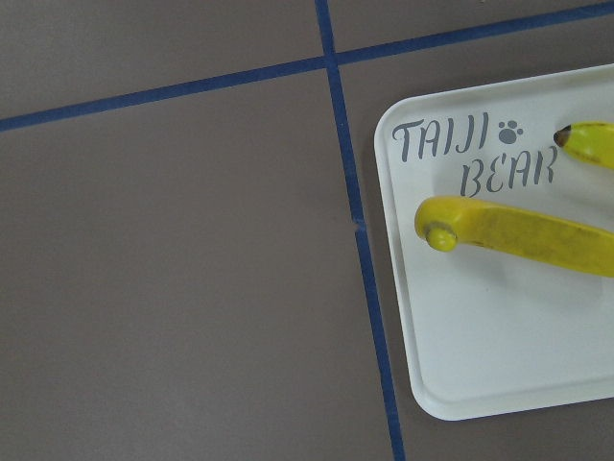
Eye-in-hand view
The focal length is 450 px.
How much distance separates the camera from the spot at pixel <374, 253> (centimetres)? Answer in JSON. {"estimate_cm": 37.6}
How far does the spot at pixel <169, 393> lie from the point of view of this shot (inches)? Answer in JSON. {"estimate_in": 15.4}
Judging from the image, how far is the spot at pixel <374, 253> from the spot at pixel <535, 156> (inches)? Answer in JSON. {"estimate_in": 6.0}
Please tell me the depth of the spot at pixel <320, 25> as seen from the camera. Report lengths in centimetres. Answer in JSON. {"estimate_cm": 36.3}
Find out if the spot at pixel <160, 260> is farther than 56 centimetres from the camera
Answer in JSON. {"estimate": false}
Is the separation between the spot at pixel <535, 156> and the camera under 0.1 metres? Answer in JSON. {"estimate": false}
